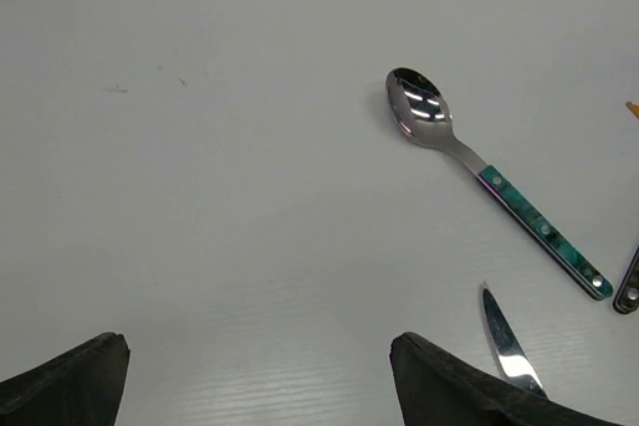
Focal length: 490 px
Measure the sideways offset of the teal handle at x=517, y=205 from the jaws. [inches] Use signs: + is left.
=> -6.7
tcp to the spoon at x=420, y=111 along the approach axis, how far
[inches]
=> 9.1
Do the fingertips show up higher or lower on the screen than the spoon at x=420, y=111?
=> lower
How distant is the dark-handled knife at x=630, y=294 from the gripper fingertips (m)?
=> 0.280
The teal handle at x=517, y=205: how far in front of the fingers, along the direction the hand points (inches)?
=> 6.6
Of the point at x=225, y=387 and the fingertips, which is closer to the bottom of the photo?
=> the point at x=225, y=387
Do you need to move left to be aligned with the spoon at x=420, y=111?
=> nope
